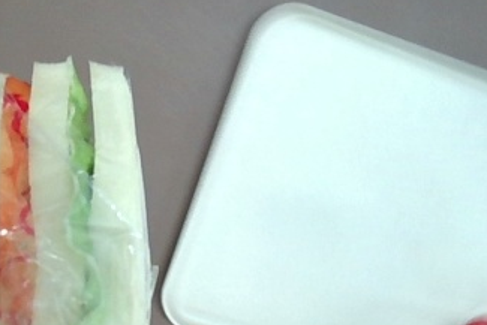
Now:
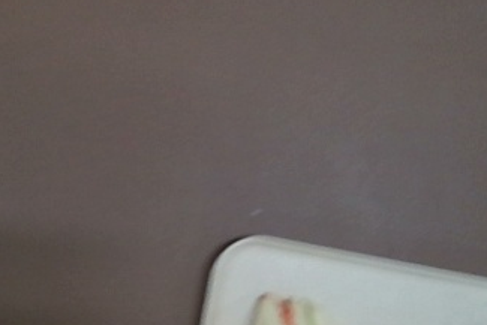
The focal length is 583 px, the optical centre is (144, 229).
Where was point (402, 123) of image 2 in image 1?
out of view
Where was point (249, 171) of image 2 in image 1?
out of view
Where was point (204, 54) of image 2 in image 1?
out of view
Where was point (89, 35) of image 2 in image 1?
out of view
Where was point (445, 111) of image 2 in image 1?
out of view
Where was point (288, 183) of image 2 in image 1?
out of view
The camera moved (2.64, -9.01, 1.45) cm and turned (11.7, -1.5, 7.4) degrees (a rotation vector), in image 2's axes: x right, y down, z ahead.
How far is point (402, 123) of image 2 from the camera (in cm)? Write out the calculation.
Same point in image 1: out of view, so can't triangulate
Depth by eye ~ 43.5 cm
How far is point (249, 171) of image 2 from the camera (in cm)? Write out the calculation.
Same point in image 1: out of view, so can't triangulate
Depth by eye ~ 43.2 cm
